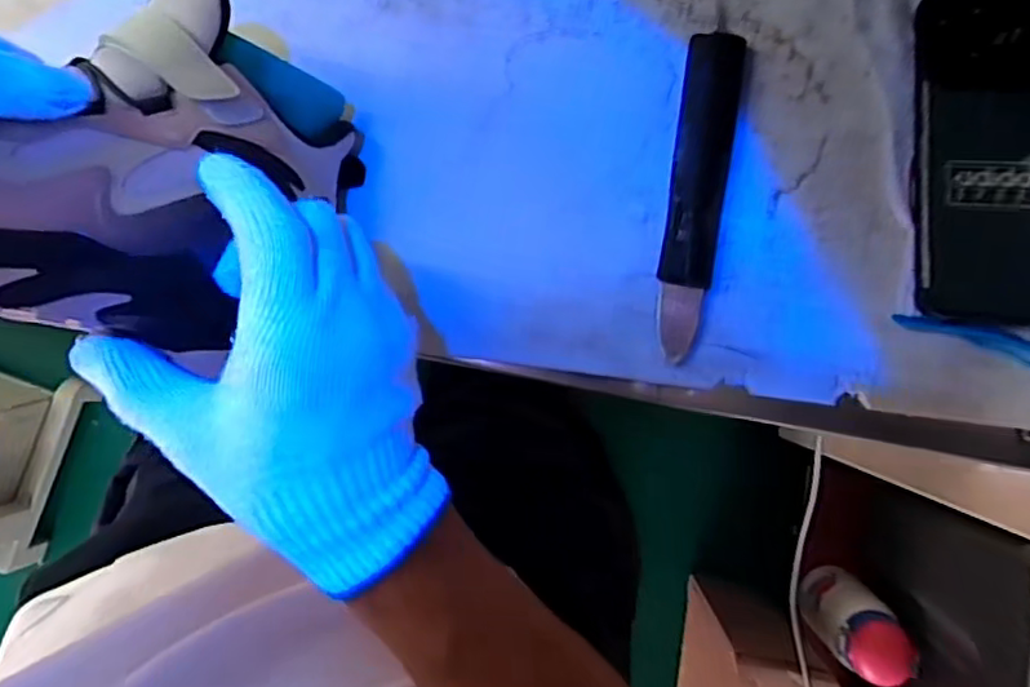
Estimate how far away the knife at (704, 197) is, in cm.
37.0
